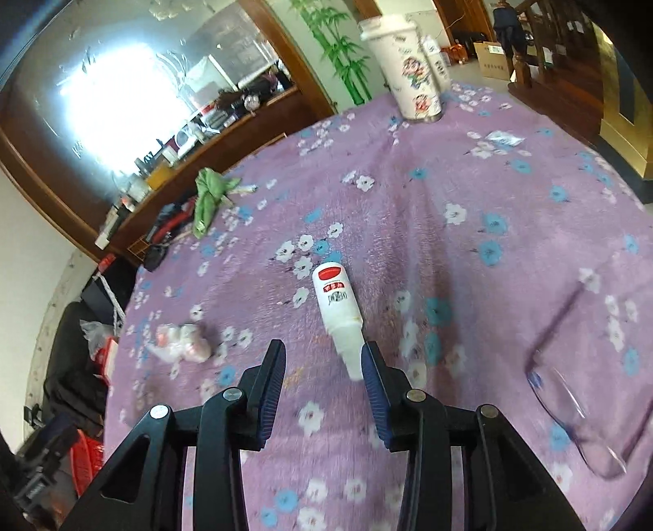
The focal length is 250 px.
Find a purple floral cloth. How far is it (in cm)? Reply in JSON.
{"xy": [469, 253], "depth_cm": 17.6}
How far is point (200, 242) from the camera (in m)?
0.423
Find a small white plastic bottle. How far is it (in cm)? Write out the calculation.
Position in the image: (338, 311)
Opposite edges: (324, 327), (361, 315)
Span in pixels = √((361 - 324)² + (327 - 315)²) = 39 px
Actual span ≈ 3.0 cm
Distance from the camera = focal length × actual span / span in pixels = 250 × 3.0 / 39 = 19.2 cm
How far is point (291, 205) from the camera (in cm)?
33.8
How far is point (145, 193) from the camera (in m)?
0.788
